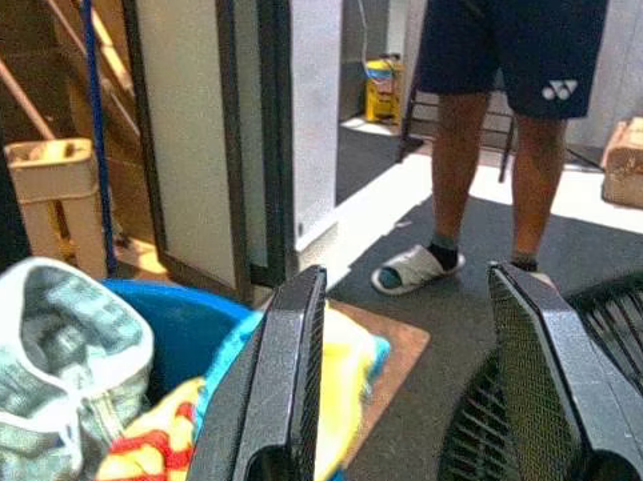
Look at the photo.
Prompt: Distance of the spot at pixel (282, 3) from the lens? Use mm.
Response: about 1073 millimetres

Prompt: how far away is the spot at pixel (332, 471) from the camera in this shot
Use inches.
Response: about 10.6 inches

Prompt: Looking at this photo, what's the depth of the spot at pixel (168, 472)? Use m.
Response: about 0.336 metres

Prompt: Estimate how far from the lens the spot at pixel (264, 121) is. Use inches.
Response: about 46.4 inches

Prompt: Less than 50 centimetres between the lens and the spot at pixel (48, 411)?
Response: yep

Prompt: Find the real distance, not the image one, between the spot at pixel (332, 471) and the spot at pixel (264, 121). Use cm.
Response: about 99.1 centimetres

